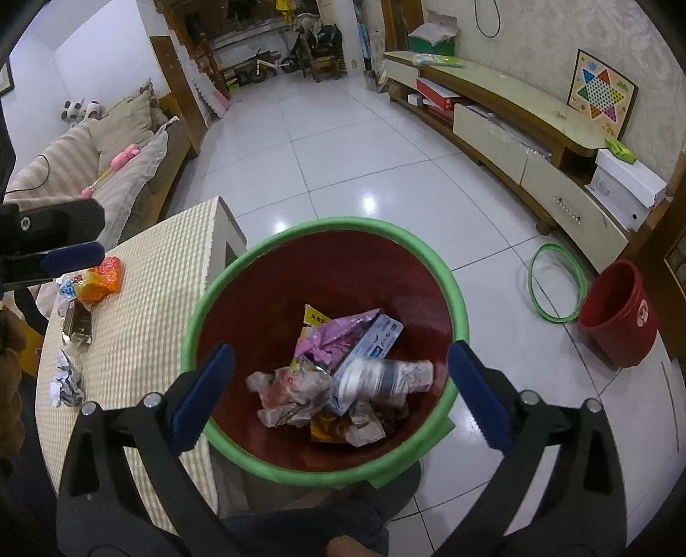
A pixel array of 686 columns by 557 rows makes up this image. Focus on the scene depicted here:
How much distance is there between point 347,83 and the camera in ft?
7.130

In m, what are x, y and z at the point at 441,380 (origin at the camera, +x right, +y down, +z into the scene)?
(0.088, 0.096, 0.207)

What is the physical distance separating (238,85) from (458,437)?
190.15 inches

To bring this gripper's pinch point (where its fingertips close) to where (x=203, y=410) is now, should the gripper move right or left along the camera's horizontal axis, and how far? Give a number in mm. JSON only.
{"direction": "left", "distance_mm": 49}

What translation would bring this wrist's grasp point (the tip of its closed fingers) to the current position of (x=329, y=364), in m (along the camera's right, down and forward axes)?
(-0.015, 0.072, 0.165)

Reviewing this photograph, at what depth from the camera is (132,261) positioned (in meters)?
0.351

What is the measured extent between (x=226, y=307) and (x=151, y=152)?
4.447 ft

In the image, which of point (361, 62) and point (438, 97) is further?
point (361, 62)

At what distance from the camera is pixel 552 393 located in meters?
0.475

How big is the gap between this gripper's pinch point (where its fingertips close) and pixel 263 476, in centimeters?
11.8

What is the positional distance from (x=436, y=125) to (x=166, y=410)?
1.546m

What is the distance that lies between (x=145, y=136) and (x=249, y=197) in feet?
2.950

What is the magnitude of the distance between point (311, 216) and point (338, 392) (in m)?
0.831

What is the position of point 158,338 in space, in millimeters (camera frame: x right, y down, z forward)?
(-215, 79, 250)

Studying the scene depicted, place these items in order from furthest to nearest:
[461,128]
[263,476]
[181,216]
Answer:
1. [461,128]
2. [181,216]
3. [263,476]

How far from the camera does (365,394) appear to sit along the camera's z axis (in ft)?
0.808

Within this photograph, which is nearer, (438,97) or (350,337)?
(350,337)

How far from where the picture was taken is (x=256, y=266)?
27.4 centimetres

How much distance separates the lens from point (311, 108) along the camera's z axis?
183.4 centimetres

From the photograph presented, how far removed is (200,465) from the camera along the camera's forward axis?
160 millimetres

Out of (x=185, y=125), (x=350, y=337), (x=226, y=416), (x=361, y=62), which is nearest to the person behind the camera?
(x=226, y=416)

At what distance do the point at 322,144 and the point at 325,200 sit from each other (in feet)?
1.745

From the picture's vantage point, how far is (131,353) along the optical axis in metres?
0.241

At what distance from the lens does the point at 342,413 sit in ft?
0.870

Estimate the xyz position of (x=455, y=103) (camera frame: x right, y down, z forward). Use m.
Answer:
(0.536, -0.785, 0.972)

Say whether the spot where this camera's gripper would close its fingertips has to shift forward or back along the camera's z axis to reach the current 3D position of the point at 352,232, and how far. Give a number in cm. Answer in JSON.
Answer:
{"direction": "forward", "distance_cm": 13.5}

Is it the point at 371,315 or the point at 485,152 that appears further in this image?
the point at 485,152
